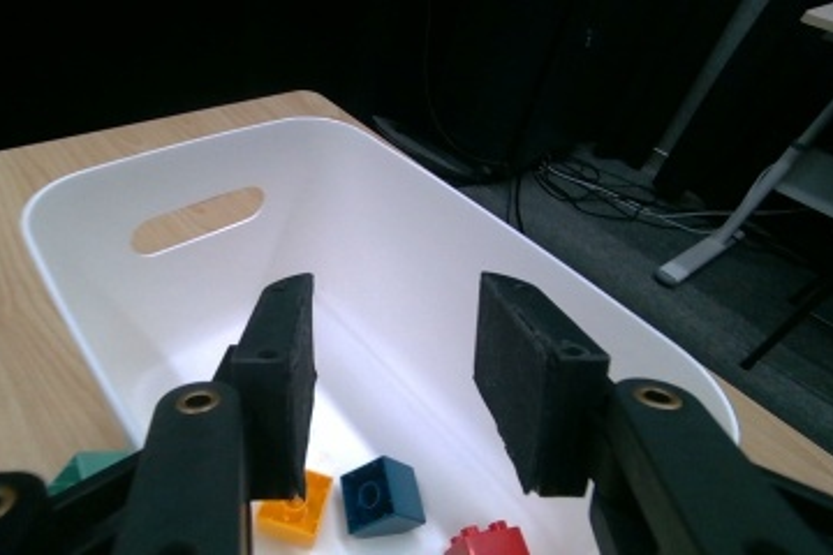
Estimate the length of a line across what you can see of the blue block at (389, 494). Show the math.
True span ≈ 4.0 cm
Opposite edges: (345, 505), (417, 488)
Span in the image = √((417 − 345)² + (505 − 488)²) = 74 px
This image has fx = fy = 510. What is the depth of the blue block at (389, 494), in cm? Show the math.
Depth = focal length × true span ÷ span in the image = 510 × 4.0 ÷ 74 = 27.6 cm
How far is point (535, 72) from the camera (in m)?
1.491
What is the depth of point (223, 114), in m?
0.588
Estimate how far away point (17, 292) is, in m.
0.360
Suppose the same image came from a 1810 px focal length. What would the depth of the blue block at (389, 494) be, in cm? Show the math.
Depth = focal length × true span ÷ span in the image = 1810 × 4.0 ÷ 74 = 97.8 cm
